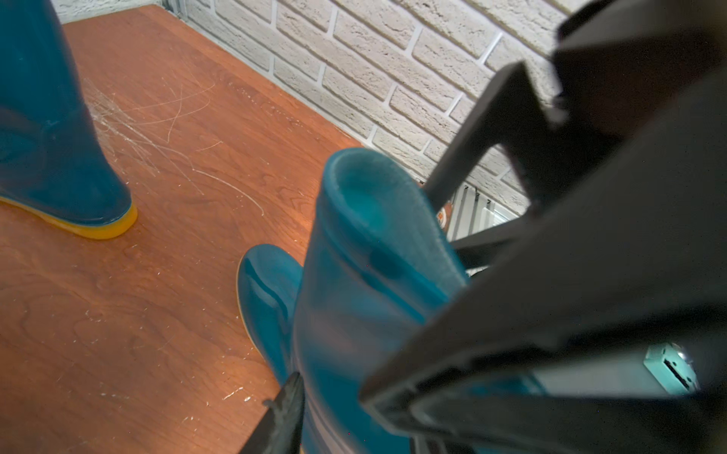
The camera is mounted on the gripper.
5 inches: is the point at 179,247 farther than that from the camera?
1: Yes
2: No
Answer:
1
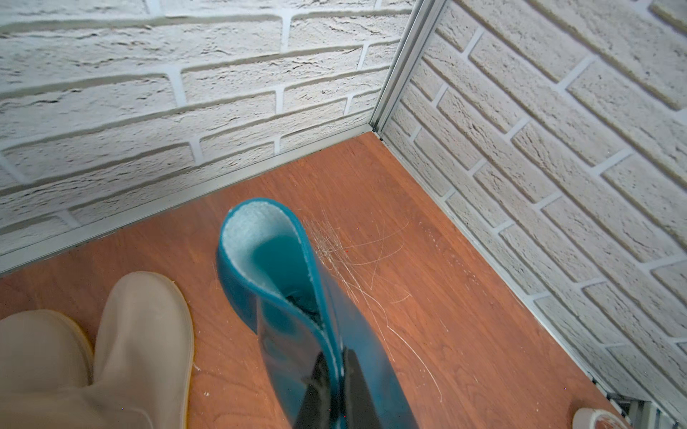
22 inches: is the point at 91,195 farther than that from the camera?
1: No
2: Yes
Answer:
1
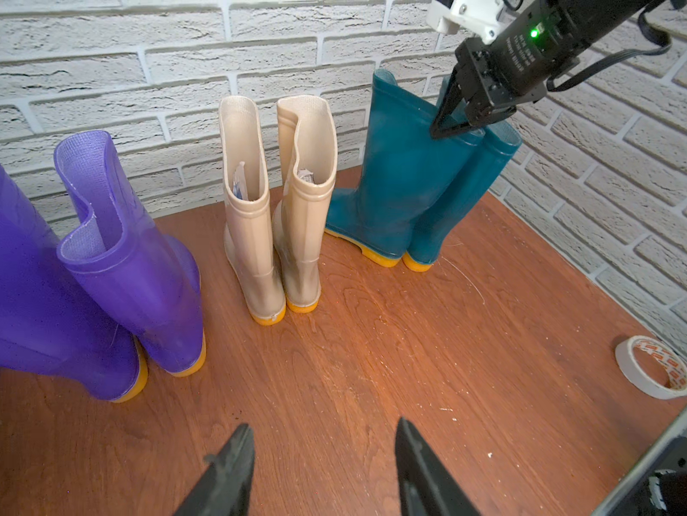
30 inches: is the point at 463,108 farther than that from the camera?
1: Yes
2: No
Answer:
2
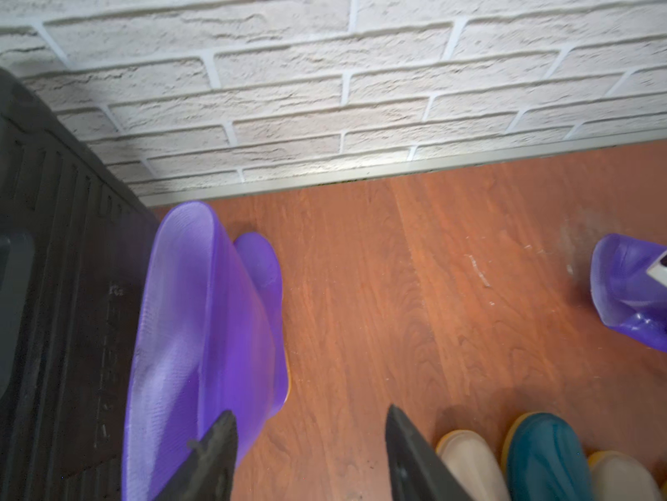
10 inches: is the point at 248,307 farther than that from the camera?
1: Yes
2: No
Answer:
2
